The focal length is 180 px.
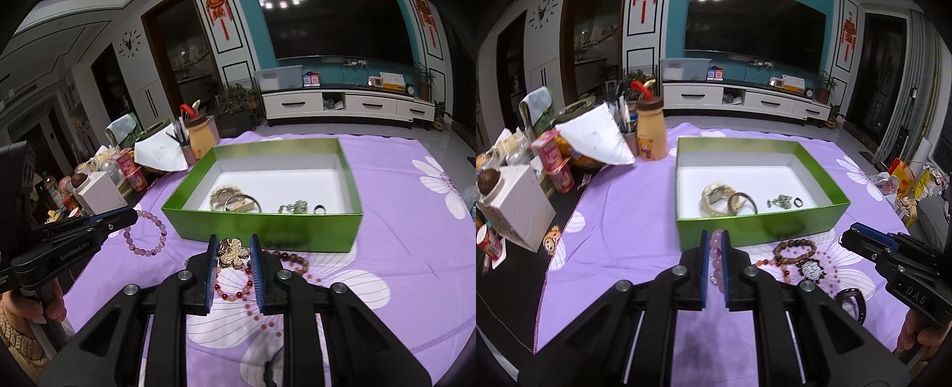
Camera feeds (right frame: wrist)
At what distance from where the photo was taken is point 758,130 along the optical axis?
169.1 cm

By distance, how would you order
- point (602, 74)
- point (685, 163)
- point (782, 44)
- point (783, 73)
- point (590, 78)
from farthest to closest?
1. point (602, 74)
2. point (590, 78)
3. point (783, 73)
4. point (782, 44)
5. point (685, 163)

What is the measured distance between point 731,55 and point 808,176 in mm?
1949

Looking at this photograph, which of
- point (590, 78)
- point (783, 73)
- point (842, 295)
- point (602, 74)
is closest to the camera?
point (842, 295)

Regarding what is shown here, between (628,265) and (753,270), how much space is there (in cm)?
20.4

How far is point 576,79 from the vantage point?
72.13 inches

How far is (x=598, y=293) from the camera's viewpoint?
17.4 centimetres

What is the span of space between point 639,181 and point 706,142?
156 mm

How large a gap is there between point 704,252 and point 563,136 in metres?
0.37

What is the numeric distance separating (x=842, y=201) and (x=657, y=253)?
31.0 cm

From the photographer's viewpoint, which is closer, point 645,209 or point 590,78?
point 645,209

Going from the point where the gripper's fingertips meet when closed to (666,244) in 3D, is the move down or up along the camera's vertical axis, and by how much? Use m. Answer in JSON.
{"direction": "down", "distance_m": 0.045}

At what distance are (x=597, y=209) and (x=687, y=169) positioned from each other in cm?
20.3

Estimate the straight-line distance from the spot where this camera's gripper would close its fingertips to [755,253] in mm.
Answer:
149

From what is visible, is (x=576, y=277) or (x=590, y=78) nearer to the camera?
(x=576, y=277)

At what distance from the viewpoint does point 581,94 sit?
2.11 meters

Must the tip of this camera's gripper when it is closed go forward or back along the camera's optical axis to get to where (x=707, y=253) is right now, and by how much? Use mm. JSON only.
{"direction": "back", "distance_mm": 33}

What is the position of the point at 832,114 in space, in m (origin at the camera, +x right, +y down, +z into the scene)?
(1.706, -1.069, 2.080)

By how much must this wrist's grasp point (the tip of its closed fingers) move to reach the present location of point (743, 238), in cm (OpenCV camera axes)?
(4.1, 3.3, 11.2)

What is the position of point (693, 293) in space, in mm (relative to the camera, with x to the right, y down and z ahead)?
(-9, 45, 69)

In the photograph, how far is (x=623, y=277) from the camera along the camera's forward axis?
200 millimetres

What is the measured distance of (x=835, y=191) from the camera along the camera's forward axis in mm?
278

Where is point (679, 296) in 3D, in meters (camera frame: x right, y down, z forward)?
(-0.015, 0.046, 0.067)

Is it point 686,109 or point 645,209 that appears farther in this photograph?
point 686,109

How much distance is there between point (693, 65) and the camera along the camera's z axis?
1462 millimetres

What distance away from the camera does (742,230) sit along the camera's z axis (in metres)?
0.23

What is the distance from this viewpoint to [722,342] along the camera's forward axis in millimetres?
154
